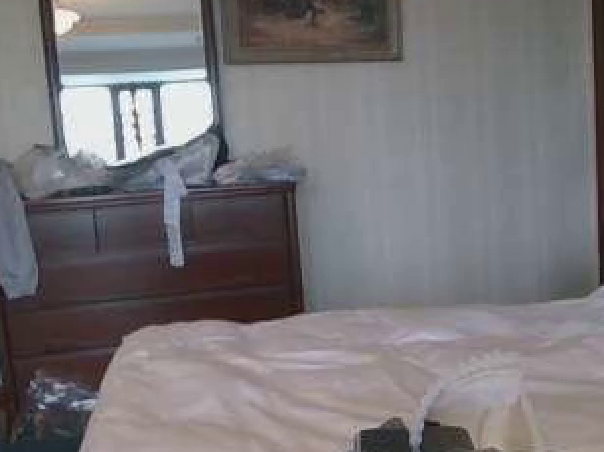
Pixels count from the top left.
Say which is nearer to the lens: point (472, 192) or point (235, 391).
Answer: point (235, 391)
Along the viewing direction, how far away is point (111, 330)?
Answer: about 2.98 m
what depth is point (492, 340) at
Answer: about 1.37 m
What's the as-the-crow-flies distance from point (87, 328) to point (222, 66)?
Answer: about 1.28 m
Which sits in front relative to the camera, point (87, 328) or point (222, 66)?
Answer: point (87, 328)
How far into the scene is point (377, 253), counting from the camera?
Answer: about 3.63 m
